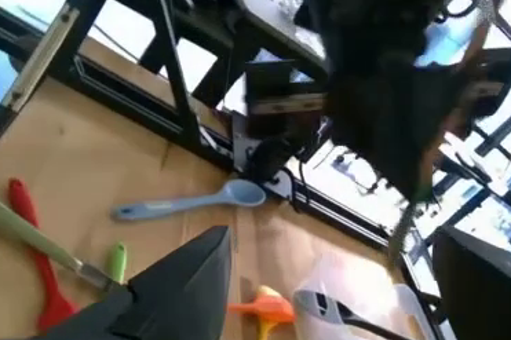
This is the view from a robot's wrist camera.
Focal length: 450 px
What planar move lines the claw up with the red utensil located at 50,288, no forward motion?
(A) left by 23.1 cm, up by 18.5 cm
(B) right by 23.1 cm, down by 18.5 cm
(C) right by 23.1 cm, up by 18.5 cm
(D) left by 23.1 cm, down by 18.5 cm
D
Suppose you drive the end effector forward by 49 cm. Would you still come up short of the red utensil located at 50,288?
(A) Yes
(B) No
B
